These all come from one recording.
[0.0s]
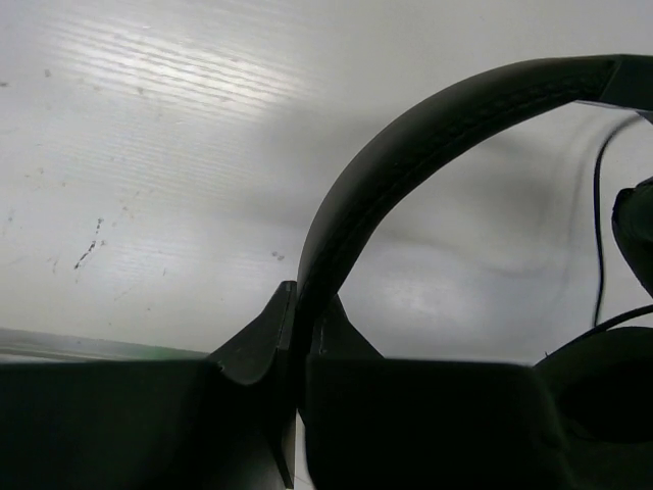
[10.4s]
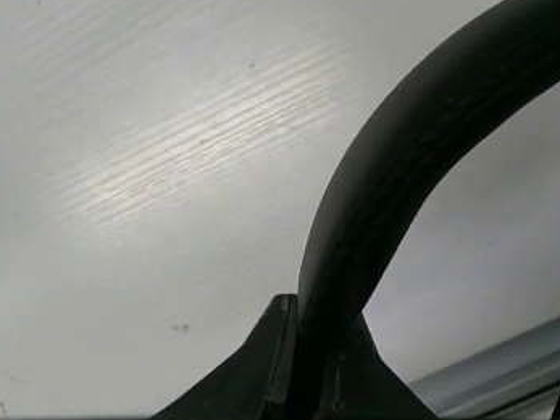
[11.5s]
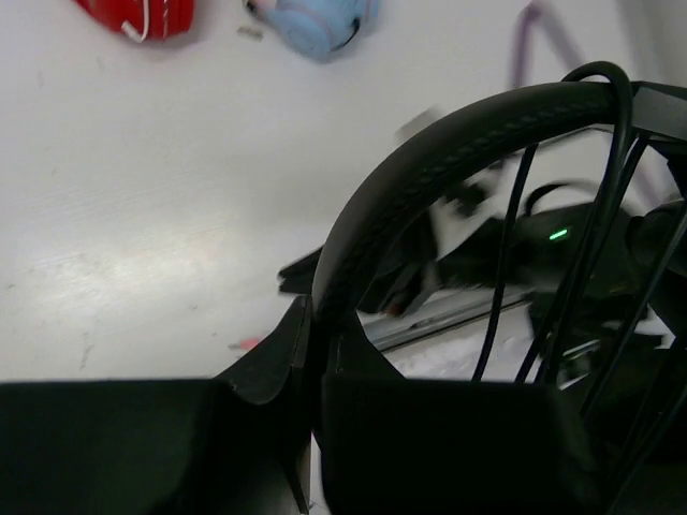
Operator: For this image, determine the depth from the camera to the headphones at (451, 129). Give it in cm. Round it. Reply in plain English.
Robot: The distance between the lens and the headphones at (451, 129) is 10 centimetres.
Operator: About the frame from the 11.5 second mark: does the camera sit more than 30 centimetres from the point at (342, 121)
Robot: Yep.
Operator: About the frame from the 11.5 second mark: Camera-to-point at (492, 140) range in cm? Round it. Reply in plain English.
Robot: By my estimate, the point at (492, 140) is 10 centimetres from the camera.
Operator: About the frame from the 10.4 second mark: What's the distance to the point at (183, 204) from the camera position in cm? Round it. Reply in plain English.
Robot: The estimated depth of the point at (183, 204) from the camera is 34 centimetres.
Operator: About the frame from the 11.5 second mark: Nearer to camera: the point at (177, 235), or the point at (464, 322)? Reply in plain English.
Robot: Looking at the point at (177, 235) and the point at (464, 322), what sits nearer the lens is the point at (177, 235).
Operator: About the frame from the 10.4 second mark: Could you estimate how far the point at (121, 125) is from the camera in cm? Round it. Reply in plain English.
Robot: The depth at the point at (121, 125) is 33 centimetres.
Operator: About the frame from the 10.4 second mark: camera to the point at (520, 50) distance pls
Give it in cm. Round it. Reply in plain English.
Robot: The distance between the lens and the point at (520, 50) is 10 centimetres.
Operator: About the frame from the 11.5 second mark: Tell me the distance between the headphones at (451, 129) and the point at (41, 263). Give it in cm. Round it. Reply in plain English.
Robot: The vector from the headphones at (451, 129) to the point at (41, 263) has a length of 50 centimetres.
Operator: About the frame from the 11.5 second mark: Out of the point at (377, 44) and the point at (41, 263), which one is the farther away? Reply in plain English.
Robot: Between the point at (41, 263) and the point at (377, 44), the one that lies farther from the camera is the point at (377, 44).
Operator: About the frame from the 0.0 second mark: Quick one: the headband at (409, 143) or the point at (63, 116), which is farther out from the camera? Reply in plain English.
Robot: Between the point at (63, 116) and the headband at (409, 143), the object deeper in the scene is the point at (63, 116).
